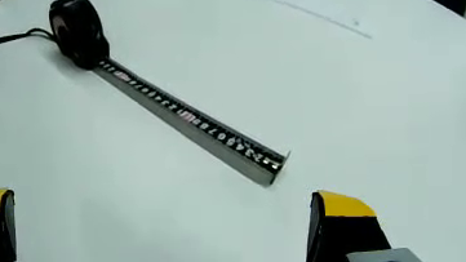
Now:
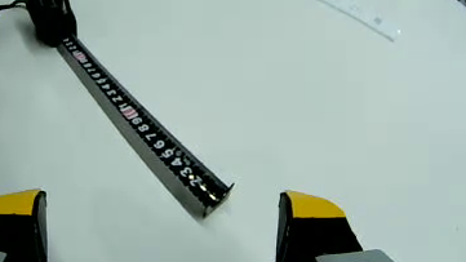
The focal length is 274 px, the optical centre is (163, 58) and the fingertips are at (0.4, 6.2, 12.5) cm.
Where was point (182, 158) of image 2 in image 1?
[243, 143]
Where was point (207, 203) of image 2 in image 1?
[271, 172]
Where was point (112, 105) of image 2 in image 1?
[170, 113]
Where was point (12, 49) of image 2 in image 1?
[42, 74]
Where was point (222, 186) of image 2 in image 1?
[280, 158]
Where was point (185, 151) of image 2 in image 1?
[243, 137]
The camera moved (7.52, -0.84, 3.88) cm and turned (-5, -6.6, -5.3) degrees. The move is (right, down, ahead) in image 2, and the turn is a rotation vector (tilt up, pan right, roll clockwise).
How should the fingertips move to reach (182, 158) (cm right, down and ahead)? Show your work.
Match in image 1: (243, 143)
Lens distortion: small
Corrected for the turn = (243, 143) rotated by (5, 6.6, 5.3) degrees = (269, 129)
Parallax in x = 269 - 182 = 87 px
Pixels from centre = 269 - 163 = 106 px
Depth = (focal length * move right - pixels from centre * move ahead) / parallax = (274 * 7.52 - 106 * 3.88) / 87 = (2060.48 - 411.28) / 87 = 1649.2 / 87 = 19.0 cm
Right of the camera ≈ 1.4 cm
Down from the camera ≈ 7.3 cm
Offset = (right, down, depth) - fingertips = (1.4, 7.3, 19.0) - (0.4, 6.2, 12.5) = (1.0, 1.1, 6.5) cm
Between the fingers? no
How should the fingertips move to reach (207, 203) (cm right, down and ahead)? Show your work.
Match in image 1: (271, 172)
Lens distortion: too large to triangulate
Estimated depth ≈ 15.7 cm
Right of the camera ≈ 2.8 cm
Down from the camera ≈ 9.3 cm
Offset = (right, down, depth) - fingertips = (2.8, 9.3, 15.7) - (0.4, 6.2, 12.5) = (2.4, 3.1, 3.2) cm
Between the fingers? no
